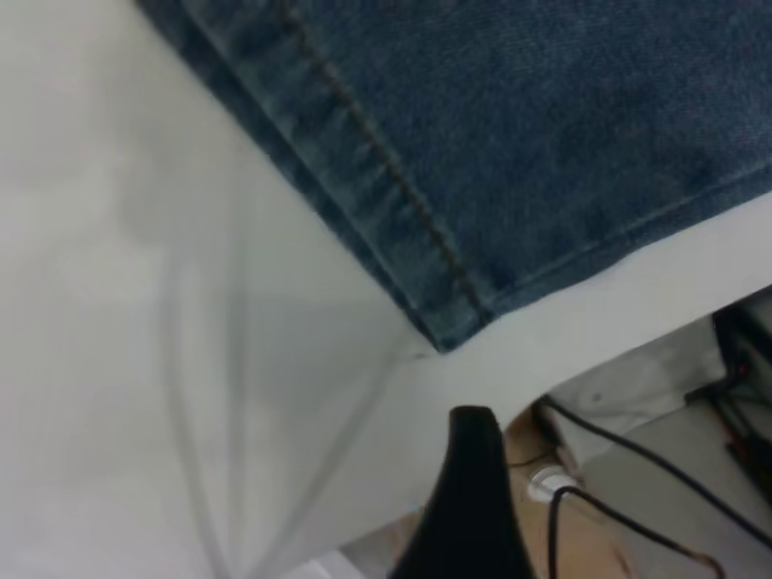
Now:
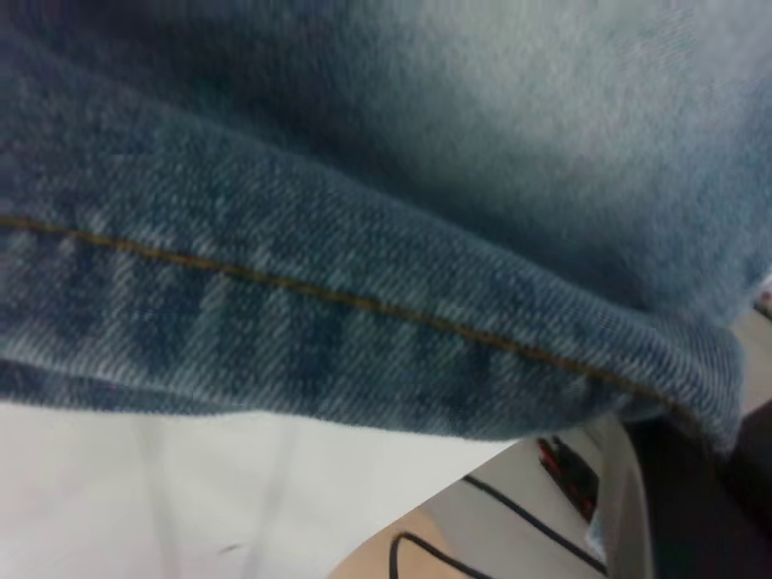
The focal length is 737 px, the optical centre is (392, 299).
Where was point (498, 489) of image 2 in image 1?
[671, 466]
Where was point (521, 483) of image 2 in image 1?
[698, 463]
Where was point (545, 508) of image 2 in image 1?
[724, 492]
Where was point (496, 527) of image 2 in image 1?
[665, 505]
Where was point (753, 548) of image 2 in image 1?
on the gripper
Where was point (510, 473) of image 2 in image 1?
[686, 452]
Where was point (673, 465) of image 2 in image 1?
on the gripper
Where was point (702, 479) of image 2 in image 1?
on the gripper
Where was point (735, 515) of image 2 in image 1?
on the gripper
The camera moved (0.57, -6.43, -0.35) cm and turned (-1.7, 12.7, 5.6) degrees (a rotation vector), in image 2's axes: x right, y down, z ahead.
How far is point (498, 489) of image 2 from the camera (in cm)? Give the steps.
Match in image 1: (671, 466)
Lens distortion: small
Without the rotation = (671, 466) rotated by (1.7, -12.7, -5.6) degrees = (508, 416)
Parallax in y = 416 - 489 = -73 px
Pixels from centre = 416 - 299 = 117 px
Depth = (focal length · move down - pixels from centre · move ahead) / parallax = (737 · (-6.43) - 117 · (-0.35)) / (-73) = (-4738.91 - (-40.95)) / (-73) = -4697.96 / (-73) = 64.4 cm
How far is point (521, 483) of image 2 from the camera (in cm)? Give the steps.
Match in image 1: (698, 463)
Lens distortion: small
Without the rotation = (698, 463) rotated by (1.7, -12.7, -5.6) degrees = (531, 410)
Parallax in y = 410 - 483 = -73 px
Pixels from centre = 410 - 299 = 111 px
Depth = (focal length · move down - pixels from centre · move ahead) / parallax = (737 · (-6.43) - 111 · (-0.35)) / (-73) = (-4738.91 - (-38.85)) / (-73) = -4700.06 / (-73) = 64.4 cm
